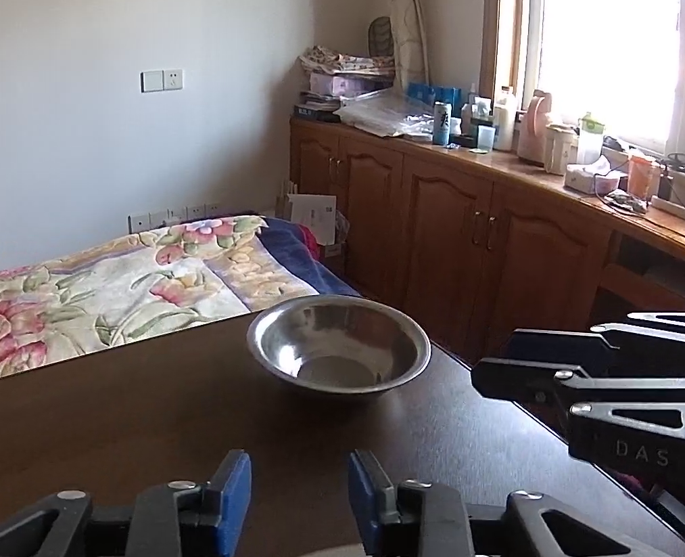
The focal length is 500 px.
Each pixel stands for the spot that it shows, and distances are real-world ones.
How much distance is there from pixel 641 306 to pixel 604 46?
38.23 inches

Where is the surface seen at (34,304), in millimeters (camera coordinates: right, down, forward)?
(-683, 40, 979)

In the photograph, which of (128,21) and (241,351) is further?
(128,21)

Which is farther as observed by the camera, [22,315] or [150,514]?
[22,315]

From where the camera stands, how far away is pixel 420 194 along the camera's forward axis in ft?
5.33

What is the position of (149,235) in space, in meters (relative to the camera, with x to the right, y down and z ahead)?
(-0.523, -0.128, 1.313)

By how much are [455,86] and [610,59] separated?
0.64 meters

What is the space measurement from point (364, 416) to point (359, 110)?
163.0cm

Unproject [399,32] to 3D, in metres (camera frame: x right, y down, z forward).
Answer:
(0.246, -1.012, 1.891)

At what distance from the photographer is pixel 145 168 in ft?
6.29

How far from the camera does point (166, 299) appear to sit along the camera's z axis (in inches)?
40.76

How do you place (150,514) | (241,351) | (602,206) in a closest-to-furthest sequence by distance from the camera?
(150,514) < (241,351) < (602,206)

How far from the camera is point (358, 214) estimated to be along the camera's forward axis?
6.321ft

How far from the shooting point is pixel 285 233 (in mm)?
1376

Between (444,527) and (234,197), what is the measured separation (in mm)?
2205

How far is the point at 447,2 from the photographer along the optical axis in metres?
1.79

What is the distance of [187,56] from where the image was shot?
72.42 inches

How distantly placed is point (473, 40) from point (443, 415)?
177.6cm

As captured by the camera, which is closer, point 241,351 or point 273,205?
point 241,351

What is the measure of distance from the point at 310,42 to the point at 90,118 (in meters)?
1.00

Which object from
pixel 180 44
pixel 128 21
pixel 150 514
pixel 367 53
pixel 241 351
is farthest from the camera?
pixel 367 53

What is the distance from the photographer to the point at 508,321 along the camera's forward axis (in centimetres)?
140.8

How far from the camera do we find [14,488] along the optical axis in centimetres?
24.6
